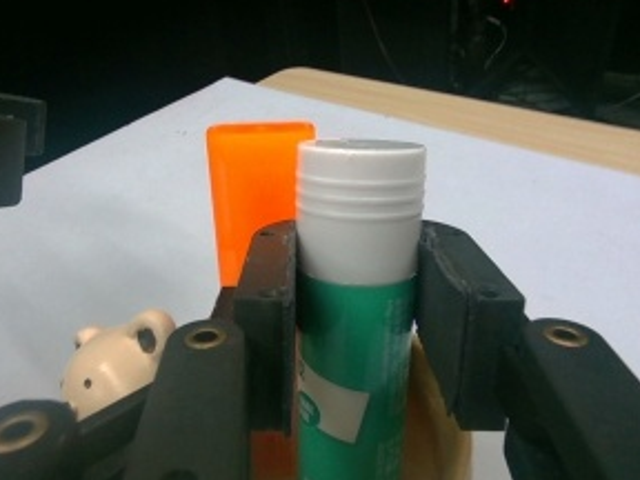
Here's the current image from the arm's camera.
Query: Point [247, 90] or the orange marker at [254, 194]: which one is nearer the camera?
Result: The orange marker at [254, 194]
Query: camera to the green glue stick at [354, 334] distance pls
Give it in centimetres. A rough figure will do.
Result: ~9cm
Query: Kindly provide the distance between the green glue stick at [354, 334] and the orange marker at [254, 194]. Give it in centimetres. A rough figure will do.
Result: ~3cm
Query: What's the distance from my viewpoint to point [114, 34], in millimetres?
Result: ~918mm
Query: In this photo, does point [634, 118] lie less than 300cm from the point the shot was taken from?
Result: Yes
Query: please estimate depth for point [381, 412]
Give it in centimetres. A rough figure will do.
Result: ~9cm
